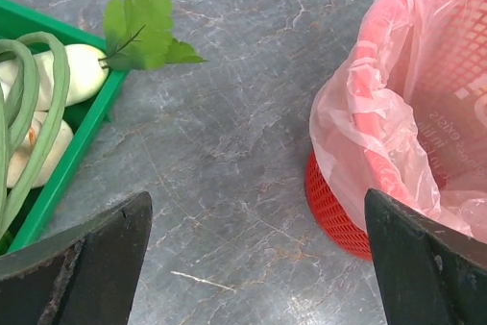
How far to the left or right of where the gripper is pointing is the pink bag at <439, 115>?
Lining my fingers up with the pink bag at <439, 115> takes a sideways move of 19.6 centimetres to the right.
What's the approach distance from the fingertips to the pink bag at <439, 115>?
Ignoring sideways offset, the pink bag at <439, 115> is ahead of the fingertips along the gripper's pointing direction by 21.1 centimetres.
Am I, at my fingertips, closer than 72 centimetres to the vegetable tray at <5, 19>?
yes
